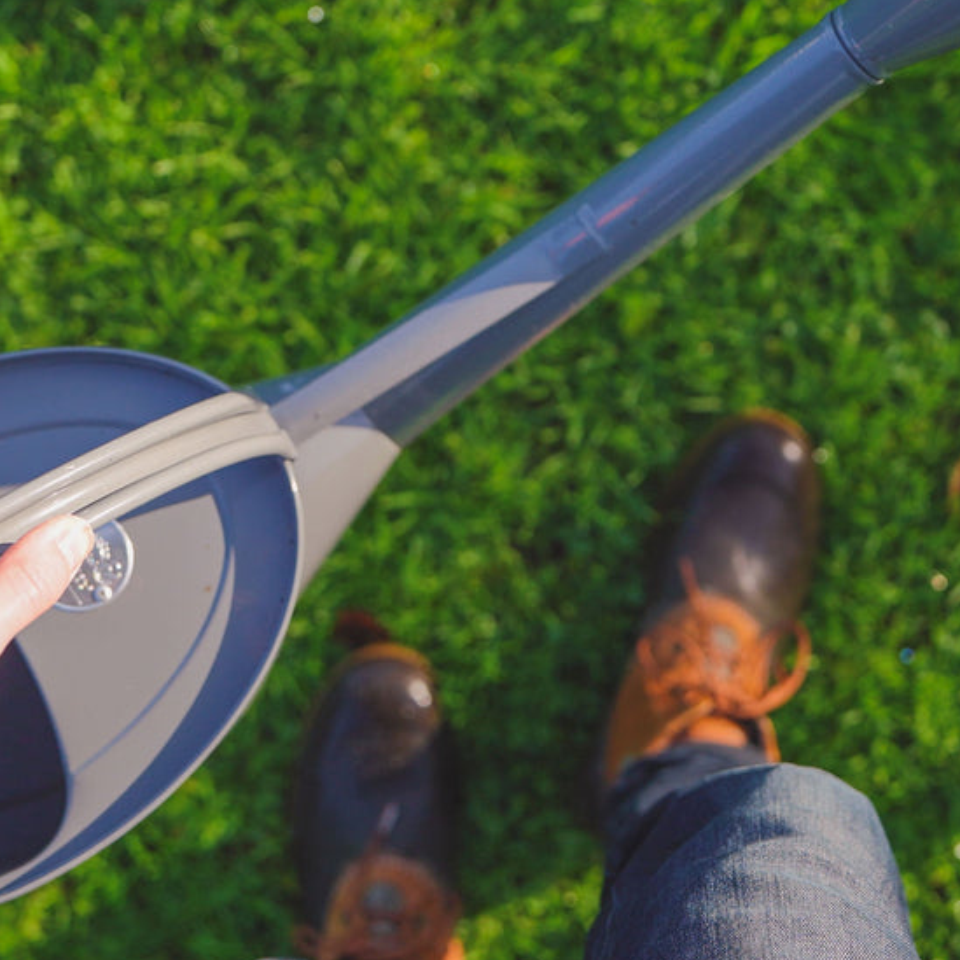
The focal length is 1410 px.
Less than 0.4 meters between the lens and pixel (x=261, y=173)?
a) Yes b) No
b
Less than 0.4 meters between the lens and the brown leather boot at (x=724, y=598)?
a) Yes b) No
b
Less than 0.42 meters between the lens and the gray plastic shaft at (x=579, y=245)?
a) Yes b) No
b
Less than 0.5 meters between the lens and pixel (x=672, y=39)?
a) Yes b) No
b
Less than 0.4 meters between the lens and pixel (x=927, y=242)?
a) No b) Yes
a
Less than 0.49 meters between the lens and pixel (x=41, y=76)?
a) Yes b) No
b
